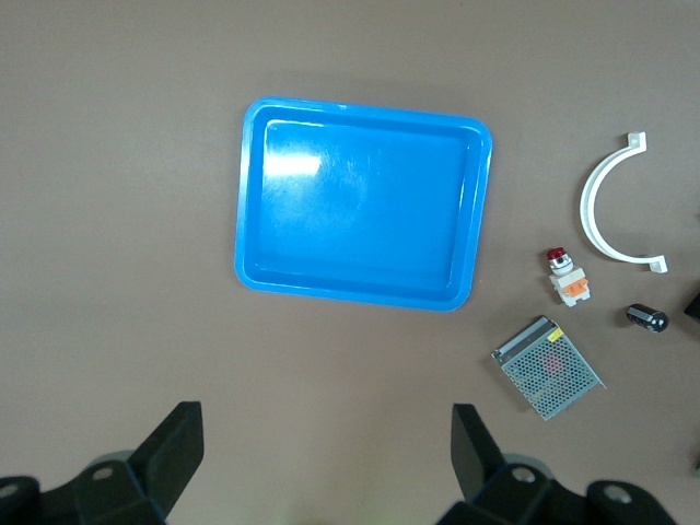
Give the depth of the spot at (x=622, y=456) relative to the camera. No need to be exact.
approximately 26 inches

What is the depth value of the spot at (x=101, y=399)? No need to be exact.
approximately 26 inches

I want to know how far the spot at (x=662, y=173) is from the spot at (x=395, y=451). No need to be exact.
approximately 22 inches

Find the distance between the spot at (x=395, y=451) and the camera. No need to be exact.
approximately 26 inches

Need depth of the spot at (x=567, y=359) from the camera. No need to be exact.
approximately 24 inches

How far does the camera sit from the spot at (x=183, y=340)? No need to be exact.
approximately 25 inches

